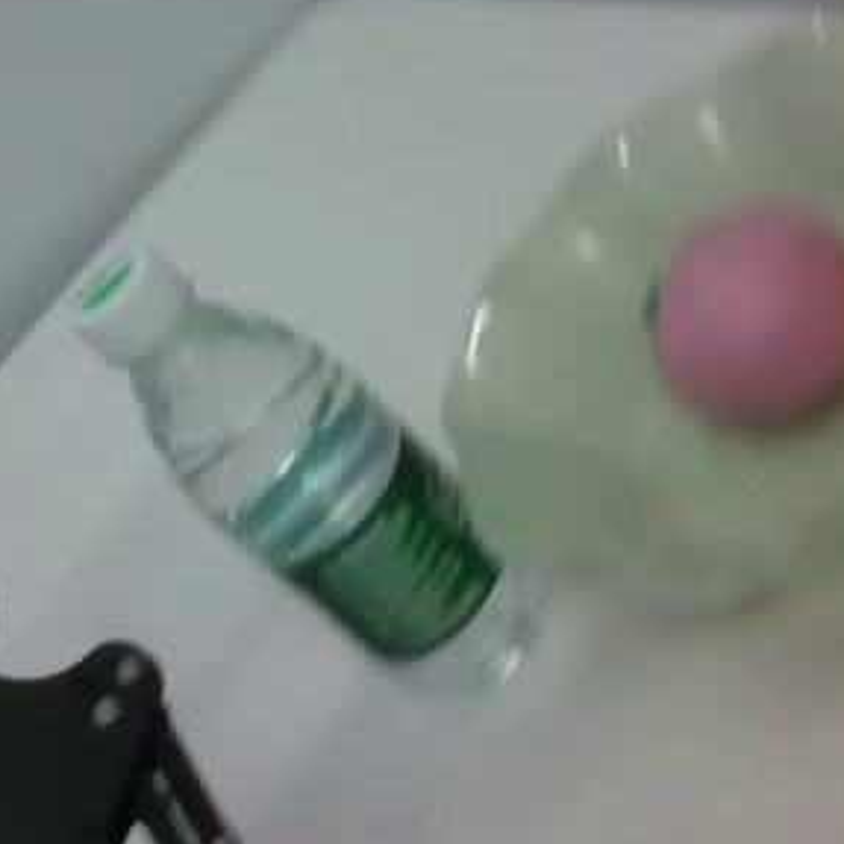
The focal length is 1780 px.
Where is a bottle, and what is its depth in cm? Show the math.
Location: (298, 498)
Endpoints: (242, 545), (373, 390)
Size in the image = sqrt((373 - 242)**2 + (545 - 390)**2) = 203 px
Actual size ~ 5.8 cm
Distance from the camera = focal length * actual size / size in the image = 1780 * 5.8 / 203 = 50.9 cm
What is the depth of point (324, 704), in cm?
58.5
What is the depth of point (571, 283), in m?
0.584
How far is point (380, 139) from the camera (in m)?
0.823
